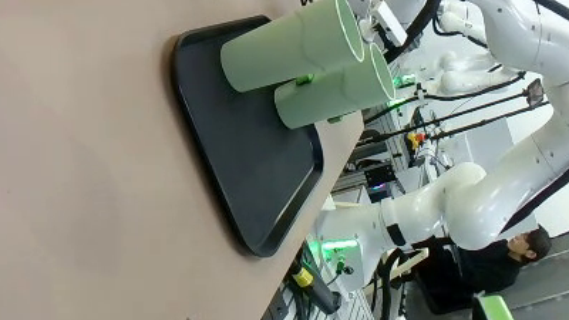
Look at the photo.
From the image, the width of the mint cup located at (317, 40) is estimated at 7.0 cm.
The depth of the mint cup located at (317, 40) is 54.7 cm.
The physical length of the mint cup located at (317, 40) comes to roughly 16.7 cm.
